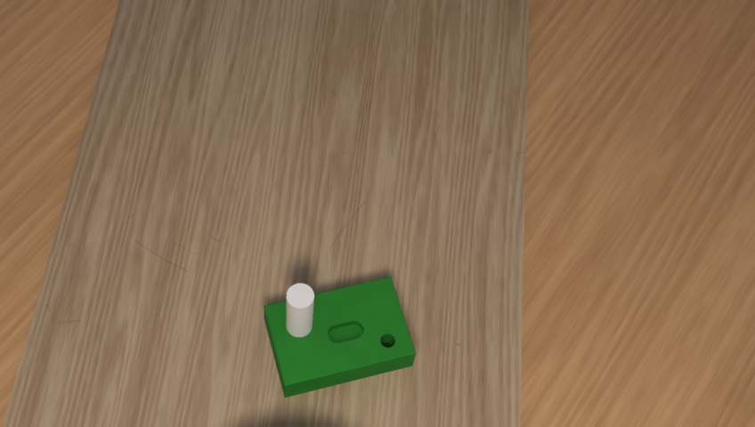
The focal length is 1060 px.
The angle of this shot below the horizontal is 60°.
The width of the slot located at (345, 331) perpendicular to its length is 0.01 m.
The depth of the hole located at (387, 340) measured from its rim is 0.01 m.
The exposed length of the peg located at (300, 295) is 0.03 m.
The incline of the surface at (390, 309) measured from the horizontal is 0°.
